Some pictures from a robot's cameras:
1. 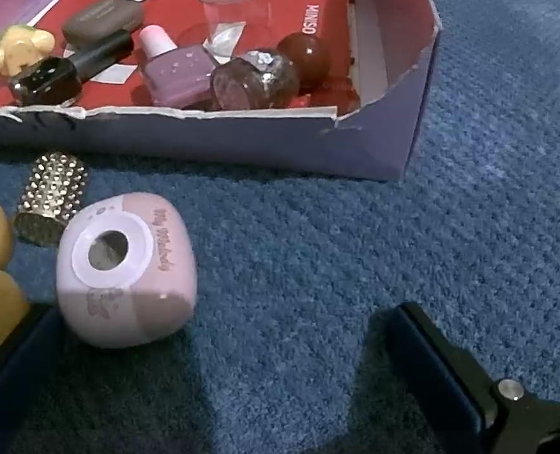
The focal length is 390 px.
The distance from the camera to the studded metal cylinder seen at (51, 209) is 12 cm.
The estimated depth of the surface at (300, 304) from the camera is 12 cm.
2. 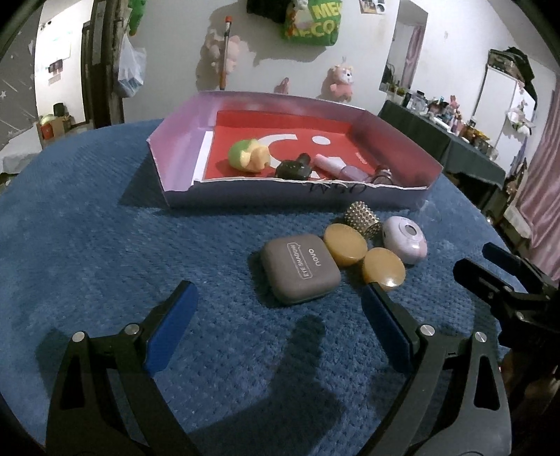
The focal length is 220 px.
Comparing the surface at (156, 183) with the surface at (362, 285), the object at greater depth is the surface at (156, 183).
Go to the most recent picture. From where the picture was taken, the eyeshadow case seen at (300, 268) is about 14 cm away.
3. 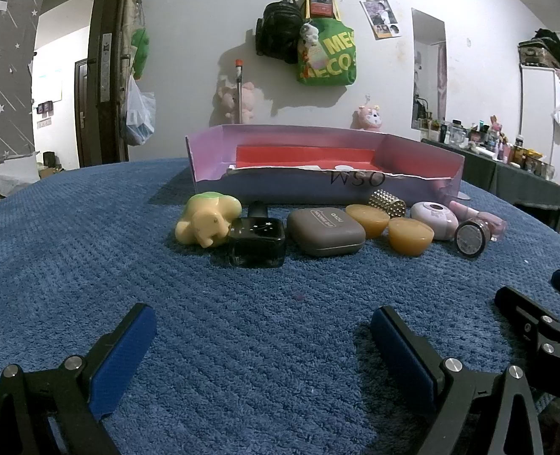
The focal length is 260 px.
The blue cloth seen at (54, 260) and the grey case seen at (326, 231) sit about 20 cm from each other.
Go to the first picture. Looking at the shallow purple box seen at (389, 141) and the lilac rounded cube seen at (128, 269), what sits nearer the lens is the lilac rounded cube.
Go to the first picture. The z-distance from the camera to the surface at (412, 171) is 15 cm.
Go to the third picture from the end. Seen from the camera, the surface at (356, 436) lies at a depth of 10 cm.
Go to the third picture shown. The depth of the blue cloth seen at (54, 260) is 14 cm.
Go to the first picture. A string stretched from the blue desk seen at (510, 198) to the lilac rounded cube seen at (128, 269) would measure 15 cm.
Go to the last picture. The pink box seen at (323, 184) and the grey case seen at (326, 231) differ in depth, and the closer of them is the grey case.
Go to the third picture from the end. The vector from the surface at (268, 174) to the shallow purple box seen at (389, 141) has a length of 5 cm.
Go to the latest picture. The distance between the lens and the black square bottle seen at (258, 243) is 15 cm.
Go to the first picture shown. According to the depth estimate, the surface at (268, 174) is 15 cm from the camera.
